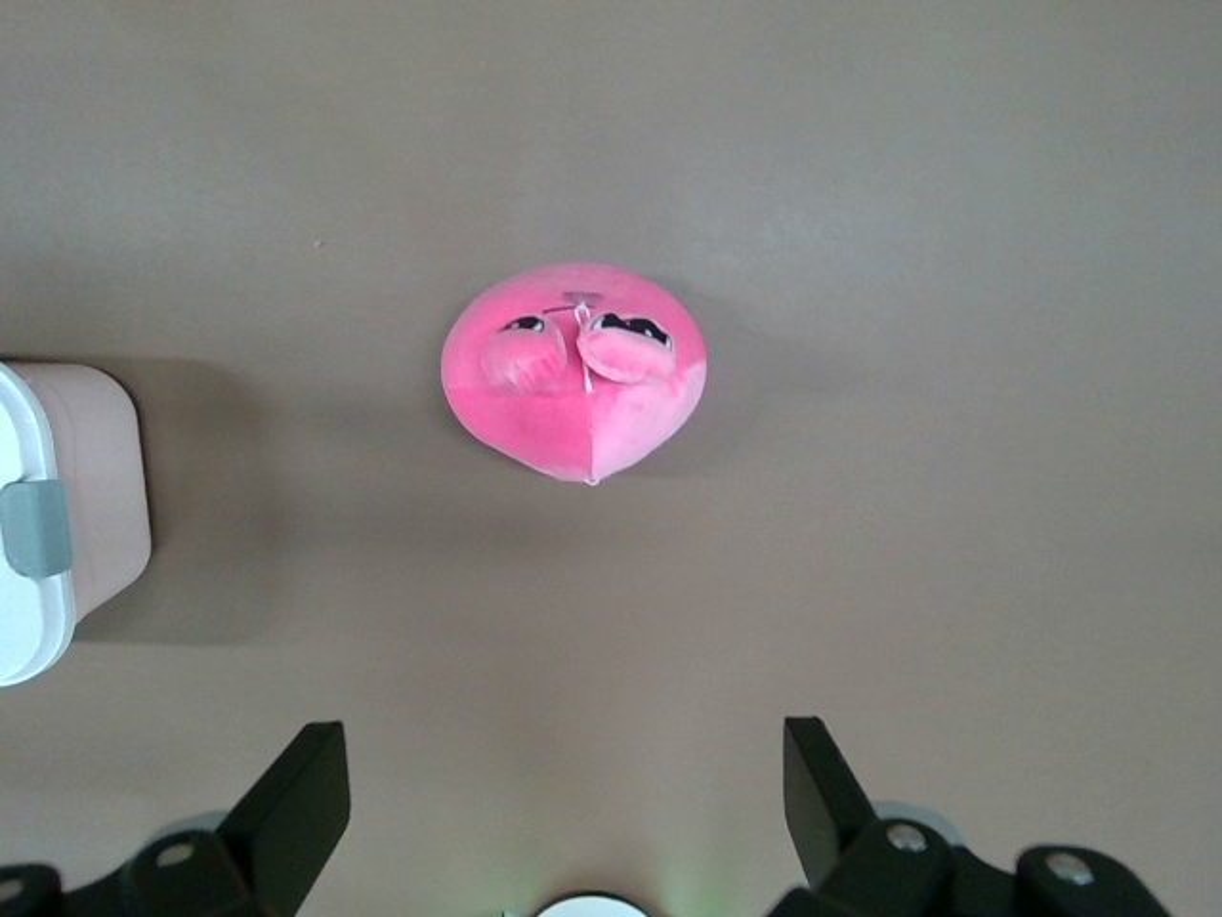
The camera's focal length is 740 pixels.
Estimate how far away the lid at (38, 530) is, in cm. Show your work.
True size ≈ 18.8 cm
Edge pixels: (38, 404), (38, 673)
Size in the image = 673 - 404 = 269 px
Depth = focal length · true size / size in the image = 740 · 18.8 / 269 = 51.7 cm
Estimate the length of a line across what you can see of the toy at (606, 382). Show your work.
True size ≈ 16.7 cm
Edge pixels: (466, 309), (682, 422)
Size in the image = √((682 - 466)² + (422 - 309)²) = 244 px
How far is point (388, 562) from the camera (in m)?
0.642
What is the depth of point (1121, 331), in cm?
57.9
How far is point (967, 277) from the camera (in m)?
0.575
